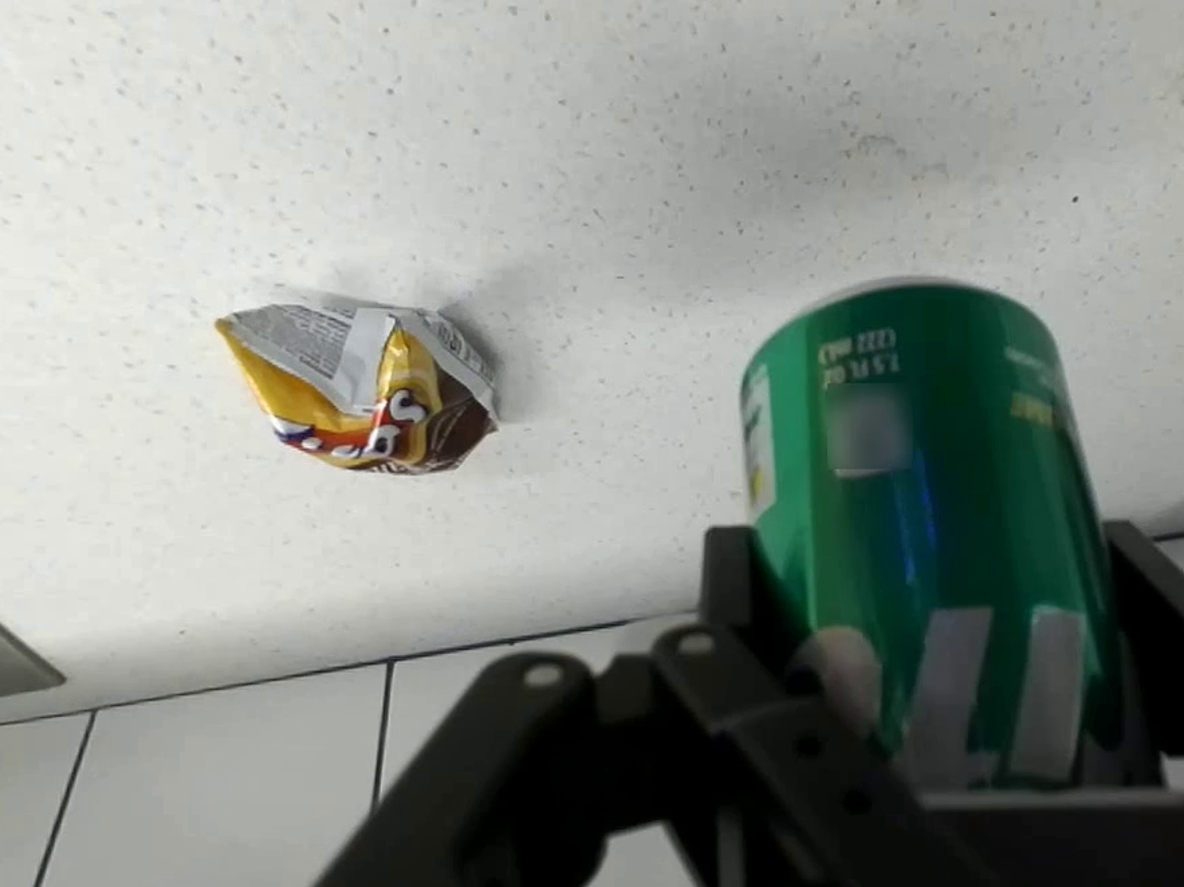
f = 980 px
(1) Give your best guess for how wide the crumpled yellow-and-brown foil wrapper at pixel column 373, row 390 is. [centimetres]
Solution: 10.6 centimetres
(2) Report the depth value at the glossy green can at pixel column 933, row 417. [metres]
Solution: 0.139 metres
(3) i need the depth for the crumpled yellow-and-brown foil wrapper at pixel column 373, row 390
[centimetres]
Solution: 39.8 centimetres
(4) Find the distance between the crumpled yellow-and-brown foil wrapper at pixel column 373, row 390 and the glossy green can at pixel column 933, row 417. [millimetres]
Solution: 314 millimetres
